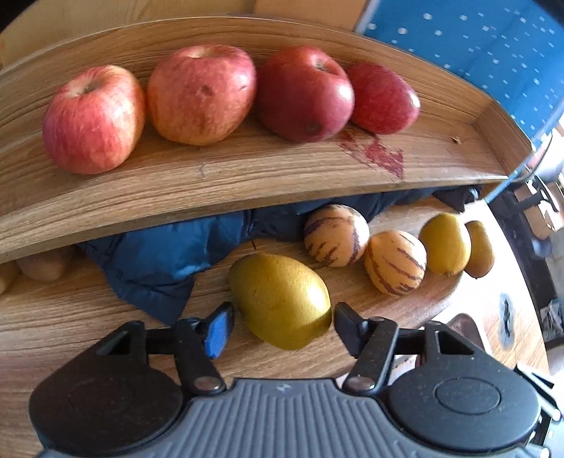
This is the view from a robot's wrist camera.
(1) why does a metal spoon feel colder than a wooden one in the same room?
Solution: metal conducts heat away from your hand faster than wood does.
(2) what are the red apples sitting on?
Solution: the red apples are sitting on a curved wooden shelf.
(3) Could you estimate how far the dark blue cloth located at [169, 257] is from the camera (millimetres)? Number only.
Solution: 141
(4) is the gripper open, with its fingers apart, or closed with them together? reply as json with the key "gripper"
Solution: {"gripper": "open"}
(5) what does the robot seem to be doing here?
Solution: it seems to be picking up or placing a piece of fruit.
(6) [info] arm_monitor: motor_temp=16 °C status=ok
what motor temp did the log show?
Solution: 16 °C
